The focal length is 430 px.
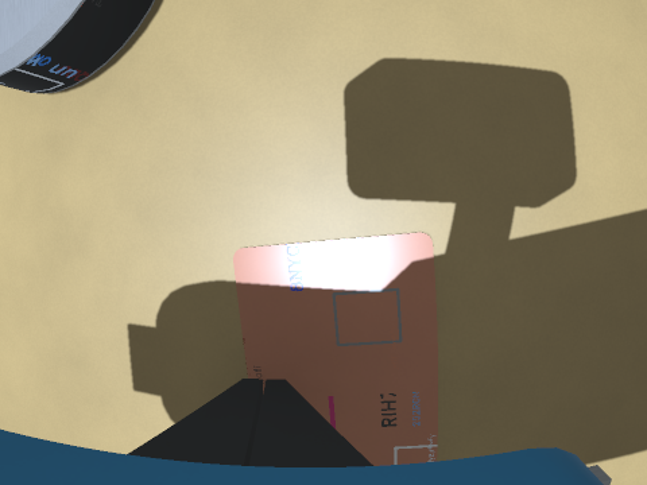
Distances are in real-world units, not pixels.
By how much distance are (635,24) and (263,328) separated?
14.5 cm

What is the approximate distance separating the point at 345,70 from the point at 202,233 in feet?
0.20

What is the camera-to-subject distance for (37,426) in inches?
5.39

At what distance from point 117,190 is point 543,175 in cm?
12.4

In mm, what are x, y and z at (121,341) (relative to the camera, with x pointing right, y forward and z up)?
(-65, 126, -32)

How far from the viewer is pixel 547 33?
9.9 cm

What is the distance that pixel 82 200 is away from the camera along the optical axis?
0.12 metres

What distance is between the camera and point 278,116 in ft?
0.37

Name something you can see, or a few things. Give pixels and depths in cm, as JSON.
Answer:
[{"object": "card", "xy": [349, 336], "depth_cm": 11.3}]

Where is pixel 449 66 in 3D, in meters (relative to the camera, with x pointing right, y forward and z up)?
(0.034, 0.104, 0.046)

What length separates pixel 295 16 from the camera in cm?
10.9

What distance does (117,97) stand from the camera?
0.12 meters

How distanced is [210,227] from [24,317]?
0.09 m

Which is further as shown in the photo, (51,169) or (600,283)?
(51,169)

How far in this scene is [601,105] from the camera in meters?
0.10

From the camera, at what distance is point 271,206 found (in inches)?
4.51
